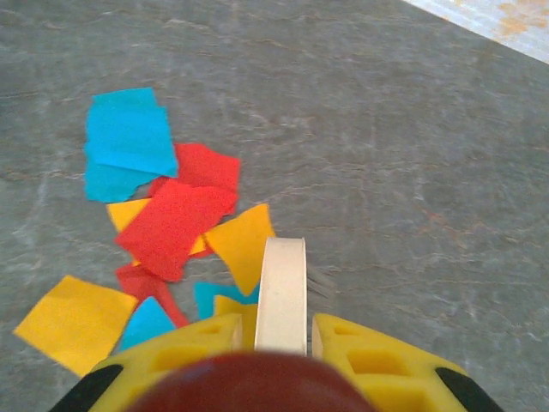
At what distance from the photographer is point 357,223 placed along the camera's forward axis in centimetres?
26.9

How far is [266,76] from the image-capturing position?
29.7cm

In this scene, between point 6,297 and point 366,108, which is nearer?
point 6,297

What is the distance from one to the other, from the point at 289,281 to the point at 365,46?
0.317 m

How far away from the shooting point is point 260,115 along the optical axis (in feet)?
0.922

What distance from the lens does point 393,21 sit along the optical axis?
36.9 cm

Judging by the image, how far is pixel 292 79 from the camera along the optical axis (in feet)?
0.995

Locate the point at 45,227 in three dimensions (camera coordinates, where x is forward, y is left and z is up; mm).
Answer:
(211, 147, -16)

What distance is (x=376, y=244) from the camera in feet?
0.876

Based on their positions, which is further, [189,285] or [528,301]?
[528,301]

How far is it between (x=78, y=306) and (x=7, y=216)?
7.3cm

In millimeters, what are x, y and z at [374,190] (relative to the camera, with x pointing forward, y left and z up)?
(284, -82, 10)

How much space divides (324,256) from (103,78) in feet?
0.713

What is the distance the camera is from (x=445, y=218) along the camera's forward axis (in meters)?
0.293

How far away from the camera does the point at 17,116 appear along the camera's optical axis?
23.0 centimetres

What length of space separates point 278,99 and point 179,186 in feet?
0.385

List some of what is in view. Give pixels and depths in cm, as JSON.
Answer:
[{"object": "cream handle", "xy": [281, 292], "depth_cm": 9.8}, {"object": "paper scraps", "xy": [175, 224], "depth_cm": 23.0}]

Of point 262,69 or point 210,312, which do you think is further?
point 262,69
